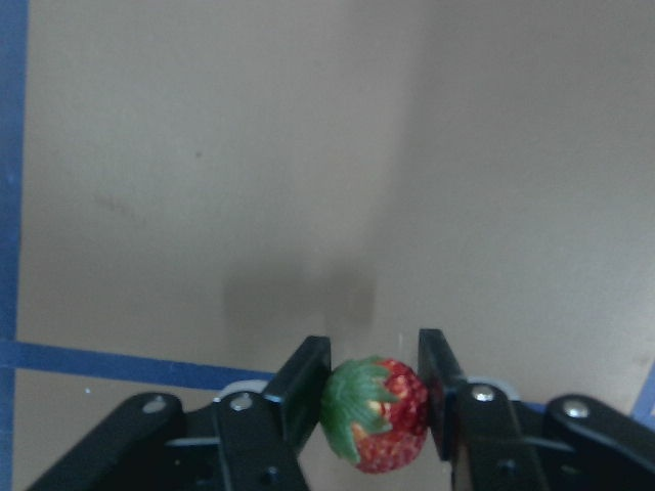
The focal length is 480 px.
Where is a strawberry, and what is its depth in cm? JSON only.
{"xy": [374, 401], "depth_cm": 12.4}
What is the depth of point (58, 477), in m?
0.084
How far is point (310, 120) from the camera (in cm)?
14.6
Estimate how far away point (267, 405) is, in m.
0.108
